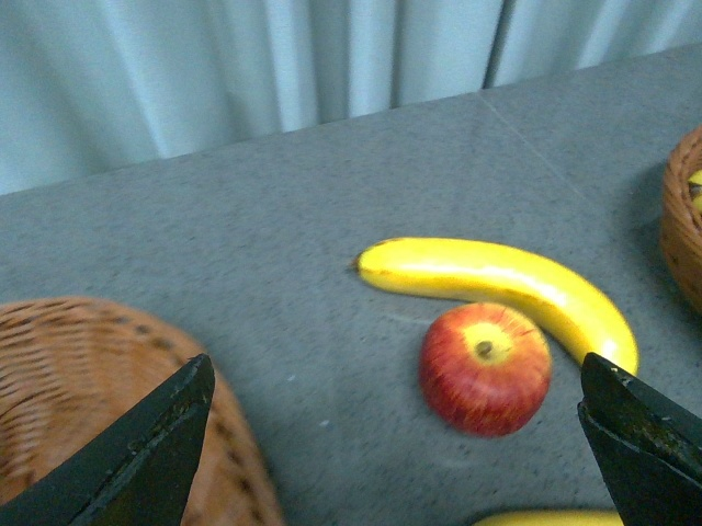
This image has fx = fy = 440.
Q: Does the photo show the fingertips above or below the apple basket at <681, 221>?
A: Below
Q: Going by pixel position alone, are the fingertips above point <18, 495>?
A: Yes
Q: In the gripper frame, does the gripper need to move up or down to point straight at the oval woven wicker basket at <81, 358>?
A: Down
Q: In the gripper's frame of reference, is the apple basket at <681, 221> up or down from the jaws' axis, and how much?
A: Down by 45 mm
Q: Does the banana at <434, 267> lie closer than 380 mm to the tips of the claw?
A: Yes
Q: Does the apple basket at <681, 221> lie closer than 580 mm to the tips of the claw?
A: Yes
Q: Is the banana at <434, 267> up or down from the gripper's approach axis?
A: Down
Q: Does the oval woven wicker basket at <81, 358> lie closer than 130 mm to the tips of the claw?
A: No
